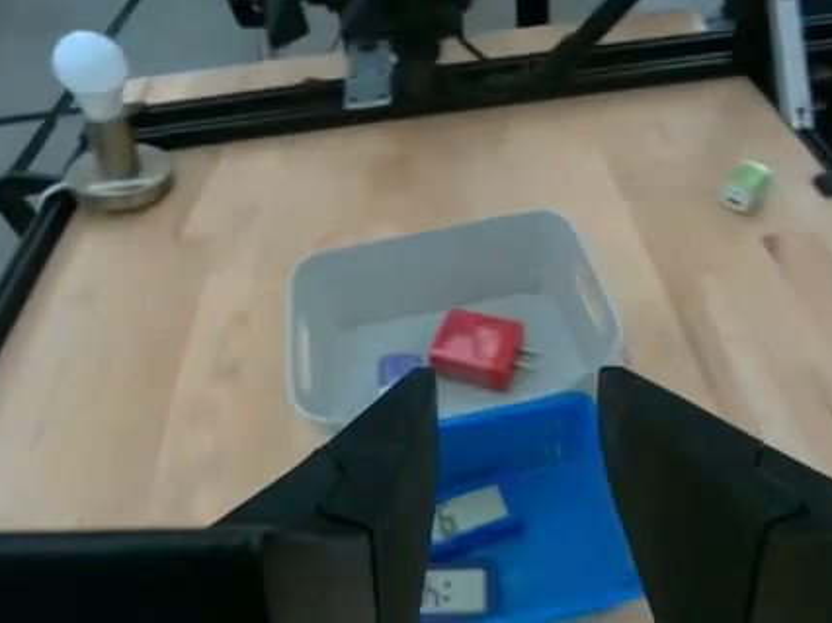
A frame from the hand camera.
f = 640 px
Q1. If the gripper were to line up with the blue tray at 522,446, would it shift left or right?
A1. right

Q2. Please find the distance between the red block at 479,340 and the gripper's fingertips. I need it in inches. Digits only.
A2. 12.8

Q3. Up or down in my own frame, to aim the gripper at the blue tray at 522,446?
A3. down

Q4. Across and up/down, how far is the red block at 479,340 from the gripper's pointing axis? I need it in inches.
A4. 0.2 to the right, 5.2 down

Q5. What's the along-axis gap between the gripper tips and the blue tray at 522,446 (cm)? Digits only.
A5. 22.5

